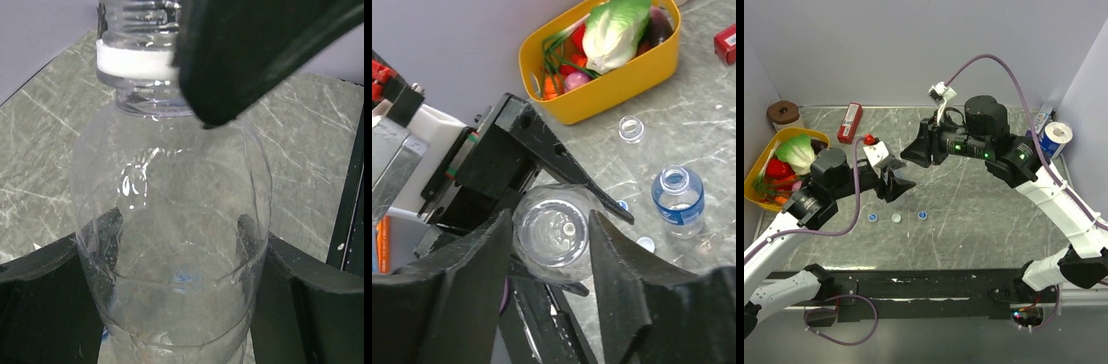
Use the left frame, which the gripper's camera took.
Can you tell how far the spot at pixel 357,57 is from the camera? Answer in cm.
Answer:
64.2 cm
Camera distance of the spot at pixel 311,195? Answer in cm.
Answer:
50.4 cm
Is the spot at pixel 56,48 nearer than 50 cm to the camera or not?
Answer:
no
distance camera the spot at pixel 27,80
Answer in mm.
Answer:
695 mm
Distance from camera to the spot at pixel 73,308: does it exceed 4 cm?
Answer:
yes
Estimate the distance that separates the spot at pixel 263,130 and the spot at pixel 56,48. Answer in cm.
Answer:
54.3 cm
